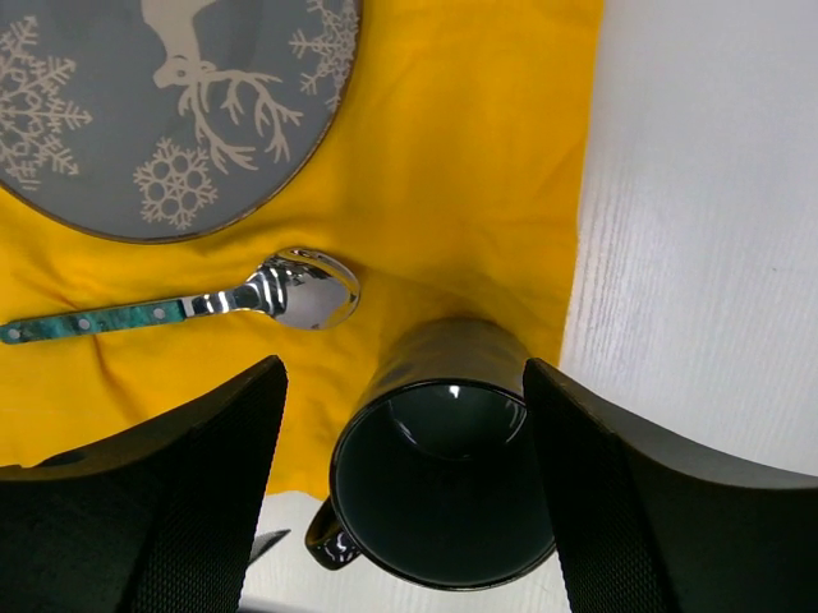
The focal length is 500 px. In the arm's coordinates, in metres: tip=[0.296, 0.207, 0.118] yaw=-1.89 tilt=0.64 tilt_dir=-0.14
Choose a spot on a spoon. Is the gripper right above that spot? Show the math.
Spoon: at (299, 286)
Where the gripper would land: (430, 295)
Error right in the picture ≈ -0.058 m
Error up in the picture ≈ 0.006 m
Picture right, in the arm's axes = (cos(yaw), sin(yaw)) = (cos(-1.89), sin(-1.89)) = (-0.314, -0.949)
Picture up, in the arm's axes = (-sin(yaw), cos(yaw)) = (0.949, -0.314)
Move = error right × picture right + error up × picture up = -0.058 × (-0.314, -0.949) + 0.006 × (0.949, -0.314) = (0.024, 0.053) m
Goal = tip + move = (0.296, 0.207) + (0.024, 0.053) = (0.320, 0.260) m
Distance to move = √(0.024² + 0.053²) = 0.058 m
Lined up (within 0.02 m)? 0.058 ≥ 0.02, so no
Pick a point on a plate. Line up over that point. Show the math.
Plate: at (157, 118)
Where the gripper would land: (430, 295)
Error right in the picture ≈ -0.129 m
Error up in the picture ≈ 0.081 m
Picture right, in the arm's axes = (cos(yaw), sin(yaw)) = (cos(-1.89), sin(-1.89)) = (-0.314, -0.949)
Picture up, in the arm's axes = (-sin(yaw), cos(yaw)) = (0.949, -0.314)
Move = error right × picture right + error up × picture up = -0.129 × (-0.314, -0.949) + 0.081 × (0.949, -0.314) = (0.117, 0.097) m
Goal = tip + move = (0.296, 0.207) + (0.117, 0.097) = (0.413, 0.304) m
Distance to move = √(0.117² + 0.097²) = 0.152 m
Lined up to begin with (within 0.02 m)? 0.152 ≥ 0.02, so no
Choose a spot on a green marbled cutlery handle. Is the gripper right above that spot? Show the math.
Green marbled cutlery handle: at (166, 312)
Where the gripper would land: (430, 295)
Error right in the picture ≈ -0.136 m
Error up in the picture ≈ -0.013 m
Picture right, in the arm's axes = (cos(yaw), sin(yaw)) = (cos(-1.89), sin(-1.89)) = (-0.314, -0.949)
Picture up, in the arm's axes = (-sin(yaw), cos(yaw)) = (0.949, -0.314)
Move = error right × picture right + error up × picture up = -0.136 × (-0.314, -0.949) + (-0.013) × (0.949, -0.314) = (0.030, 0.133) m
Goal = tip + move = (0.296, 0.207) + (0.030, 0.133) = (0.326, 0.340) m
Distance to move = √(0.030² + 0.133²) = 0.136 m
Lined up (within 0.02 m)? 0.136 ≥ 0.02, so no
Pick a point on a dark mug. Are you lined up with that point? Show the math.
Dark mug: at (439, 498)
Where the gripper would land: (430, 295)
Error right in the picture ≈ 0.008 m
Error up in the picture ≈ -0.089 m
Picture right, in the arm's axes = (cos(yaw), sin(yaw)) = (cos(-1.89), sin(-1.89)) = (-0.314, -0.949)
Picture up, in the arm's axes = (-sin(yaw), cos(yaw)) = (0.949, -0.314)
Move = error right × picture right + error up × picture up = 0.008 × (-0.314, -0.949) + (-0.089) × (0.949, -0.314) = (-0.087, 0.020) m
Goal = tip + move = (0.296, 0.207) + (-0.087, 0.020) = (0.209, 0.227) m
Distance to move = √((-0.087)² + 0.020²) = 0.089 m
Lined up (within 0.02 m)? 0.089 ≥ 0.02, so no
